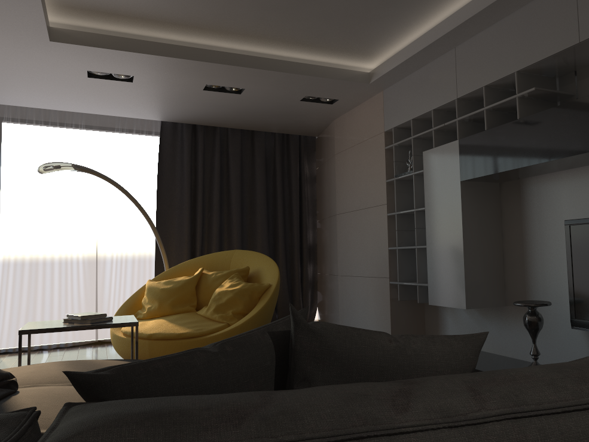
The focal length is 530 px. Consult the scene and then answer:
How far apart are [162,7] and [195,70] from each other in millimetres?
767

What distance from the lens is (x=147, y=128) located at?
660 centimetres

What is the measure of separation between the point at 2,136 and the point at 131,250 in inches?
70.1

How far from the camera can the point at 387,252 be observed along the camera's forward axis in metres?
4.91

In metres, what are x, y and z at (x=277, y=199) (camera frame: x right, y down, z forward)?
(-0.21, -0.28, 6.80)

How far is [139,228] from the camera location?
647 cm

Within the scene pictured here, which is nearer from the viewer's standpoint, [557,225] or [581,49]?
[581,49]

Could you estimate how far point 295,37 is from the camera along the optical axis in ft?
14.0

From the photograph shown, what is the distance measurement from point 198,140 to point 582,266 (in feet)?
15.1

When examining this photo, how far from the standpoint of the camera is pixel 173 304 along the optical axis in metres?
4.61

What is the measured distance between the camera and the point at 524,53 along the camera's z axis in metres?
3.25

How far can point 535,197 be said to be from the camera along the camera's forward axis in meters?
3.65

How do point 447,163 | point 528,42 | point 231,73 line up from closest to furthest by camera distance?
1. point 528,42
2. point 447,163
3. point 231,73

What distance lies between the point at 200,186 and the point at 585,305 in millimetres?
4489

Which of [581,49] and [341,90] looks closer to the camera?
[581,49]

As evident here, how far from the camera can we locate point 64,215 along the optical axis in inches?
241

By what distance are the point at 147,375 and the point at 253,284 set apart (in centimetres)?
345

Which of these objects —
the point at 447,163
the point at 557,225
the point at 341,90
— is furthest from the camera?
the point at 341,90

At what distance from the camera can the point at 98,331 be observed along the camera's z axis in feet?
20.3

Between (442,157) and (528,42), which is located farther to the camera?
(442,157)

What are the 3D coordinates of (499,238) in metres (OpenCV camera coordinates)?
(1.59, 0.14, 3.96)

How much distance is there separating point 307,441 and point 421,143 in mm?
4085

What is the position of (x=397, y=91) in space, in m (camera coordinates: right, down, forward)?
(0.94, -1.19, 4.75)
